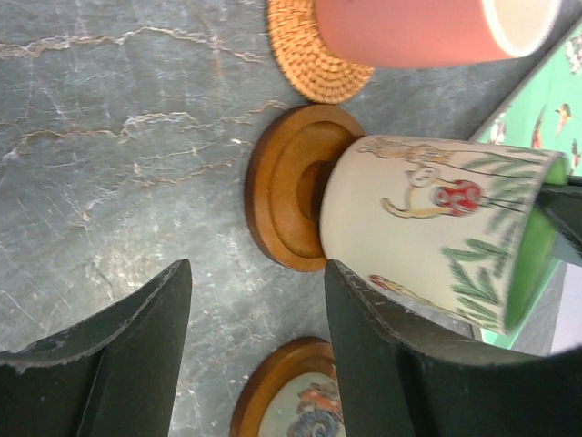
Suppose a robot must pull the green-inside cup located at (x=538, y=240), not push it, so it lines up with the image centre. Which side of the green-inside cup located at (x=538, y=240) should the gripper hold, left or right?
left
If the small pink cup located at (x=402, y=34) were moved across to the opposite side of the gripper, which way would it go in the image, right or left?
left
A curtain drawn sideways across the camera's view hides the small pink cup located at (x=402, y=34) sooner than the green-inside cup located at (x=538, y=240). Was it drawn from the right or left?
left
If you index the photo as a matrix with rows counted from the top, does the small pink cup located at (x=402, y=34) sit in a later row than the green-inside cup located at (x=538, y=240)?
no
